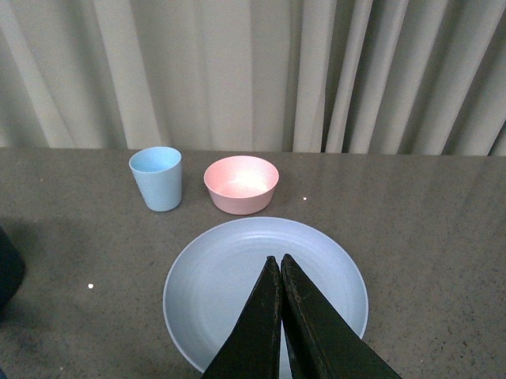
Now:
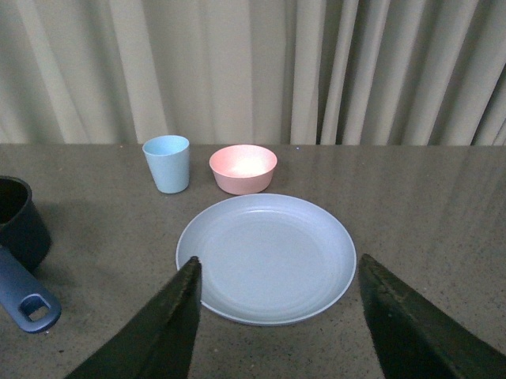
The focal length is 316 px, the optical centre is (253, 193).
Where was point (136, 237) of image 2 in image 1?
[121, 266]
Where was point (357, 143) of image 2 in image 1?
[366, 151]
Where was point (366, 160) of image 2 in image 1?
[375, 172]
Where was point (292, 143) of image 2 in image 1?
[295, 150]
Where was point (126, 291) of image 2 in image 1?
[107, 337]
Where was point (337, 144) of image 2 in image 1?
[344, 152]
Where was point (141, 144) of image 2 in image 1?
[130, 153]
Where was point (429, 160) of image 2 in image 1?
[443, 173]
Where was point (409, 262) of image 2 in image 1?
[425, 302]
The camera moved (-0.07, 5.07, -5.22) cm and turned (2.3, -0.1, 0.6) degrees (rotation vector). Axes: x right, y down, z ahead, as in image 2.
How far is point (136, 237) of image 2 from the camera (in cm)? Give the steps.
Same point in image 1: (121, 266)
Lens distortion: small
Corrected for the turn = (121, 266) rotated by (-2.3, 0.1, -0.6) degrees = (121, 281)
Parallax in y = 281 - 237 = 44 px
Pixels from centre = 281 - 193 = 88 px
Depth = (focal length × move down - pixels from centre × move ahead) / parallax = (316 × 5.07 - 88 × (-5.22)) / 44 = (1602.12 - (-459.36)) / 44 = 2061.48 / 44 = 46.9 cm
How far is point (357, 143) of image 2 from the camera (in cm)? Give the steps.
Same point in image 1: (366, 151)
Lens distortion: small
Corrected for the turn = (366, 151) rotated by (-2.3, 0.1, -0.6) degrees = (366, 163)
Parallax in y = 163 - 143 = 20 px
Pixels from centre = 163 - 193 = -30 px
Depth = (focal length × move down - pixels from centre × move ahead) / parallax = (316 × 5.07 - (-30) × (-5.22)) / 20 = (1602.12 - 156.6) / 20 = 1445.52 / 20 = 72.3 cm
